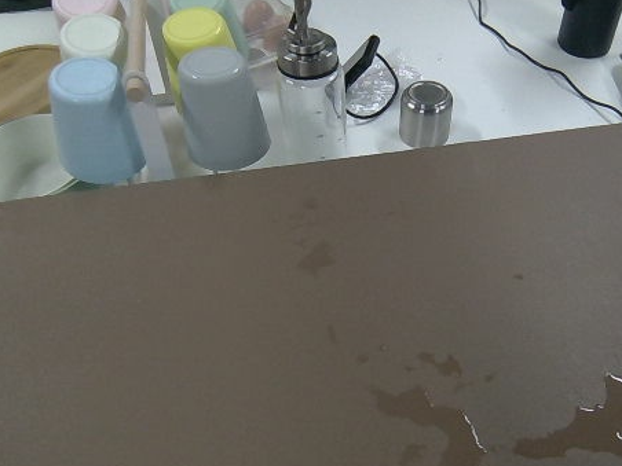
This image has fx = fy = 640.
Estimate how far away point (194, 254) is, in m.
0.470
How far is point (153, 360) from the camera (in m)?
0.414
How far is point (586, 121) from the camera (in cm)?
75.6
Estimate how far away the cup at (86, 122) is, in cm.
52.2
